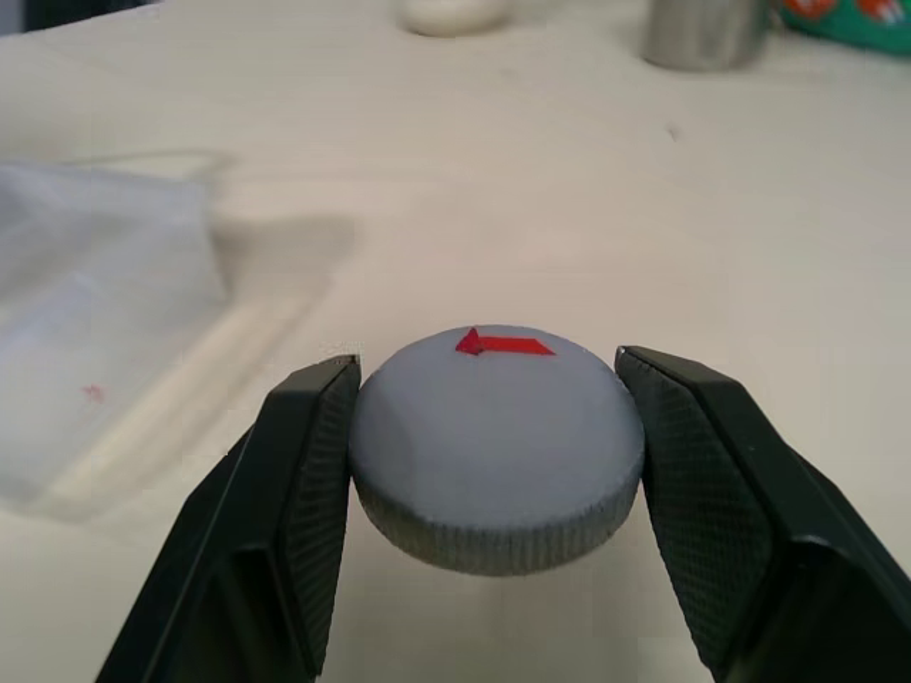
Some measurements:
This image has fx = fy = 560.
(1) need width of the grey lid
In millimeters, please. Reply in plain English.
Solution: I'd say 44 mm.
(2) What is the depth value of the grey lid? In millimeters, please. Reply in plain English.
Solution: About 81 mm from the camera.
